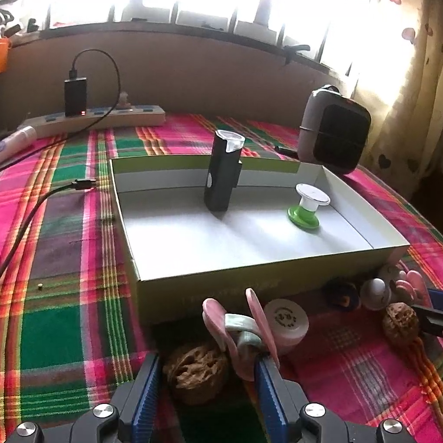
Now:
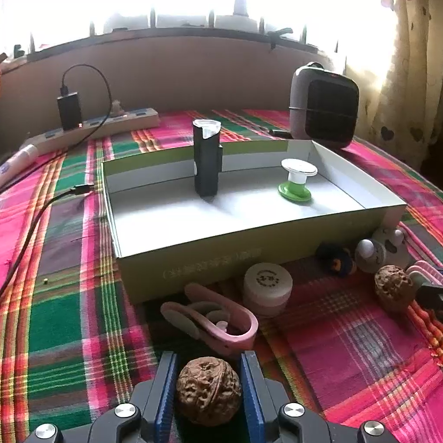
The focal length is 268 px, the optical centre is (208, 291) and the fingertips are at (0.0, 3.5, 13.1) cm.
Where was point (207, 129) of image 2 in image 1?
[230, 143]
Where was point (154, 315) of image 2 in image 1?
[164, 340]
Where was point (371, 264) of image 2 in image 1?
[376, 302]
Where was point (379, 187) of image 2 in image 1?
[385, 224]
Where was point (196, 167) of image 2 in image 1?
[211, 179]
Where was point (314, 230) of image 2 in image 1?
[327, 266]
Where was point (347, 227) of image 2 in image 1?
[357, 265]
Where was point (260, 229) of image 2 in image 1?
[281, 263]
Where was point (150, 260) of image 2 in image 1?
[173, 285]
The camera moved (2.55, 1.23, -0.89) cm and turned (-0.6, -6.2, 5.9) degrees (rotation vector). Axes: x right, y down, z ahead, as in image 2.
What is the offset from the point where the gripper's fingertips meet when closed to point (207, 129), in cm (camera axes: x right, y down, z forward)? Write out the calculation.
Match in image 1: (230, 143)
Lens distortion: noticeable, but triangulation still works here
Without the rotation = (230, 143) rotated by (0.6, 6.2, -5.9) degrees = (244, 135)
Parallax in x = 244 - 207 = 37 px
Pixels from centre = 244 - 208 = 36 px
Depth = (focal length · move right - pixels from centre · move ahead) / parallax = (268 · 2.55 - 36 · (-0.89)) / 37 = (683.4 - (-32.04)) / 37 = 715.44 / 37 = 19.3 cm
Right of the camera ≈ -0.1 cm
Down from the camera ≈ -13.3 cm
Offset = (right, down, depth) - fingertips = (-0.1, -13.3, 19.3) - (0.0, 3.5, 13.1) = (-0.1, -16.8, 6.2) cm
Between the fingers? no
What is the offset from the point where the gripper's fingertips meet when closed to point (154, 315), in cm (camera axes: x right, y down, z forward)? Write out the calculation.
Match in image 1: (164, 340)
Lens distortion: small
Without the rotation = (164, 340) rotated by (0.6, 6.2, -5.9) degrees = (198, 339)
Parallax in x = 198 - 154 = 44 px
Pixels from centre = 198 - 208 = -10 px
Depth = (focal length · move right - pixels from centre · move ahead) / parallax = (268 · 2.55 - (-10) · (-0.89)) / 44 = (683.4 - 8.9) / 44 = 674.5 / 44 = 15.3 cm
Right of the camera = (x - centre x) · depth / focal length = (154 - 208) · 15.3 / 268 = -3.1 cm
Down from the camera = (y - centre y) · depth / focal length = (315 - 291) · 15.3 / 268 = 1.4 cm
Offset = (right, down, depth) - fingertips = (-3.1, 1.4, 15.3) - (0.0, 3.5, 13.1) = (-3.1, -2.1, 2.2) cm
Between the fingers? no
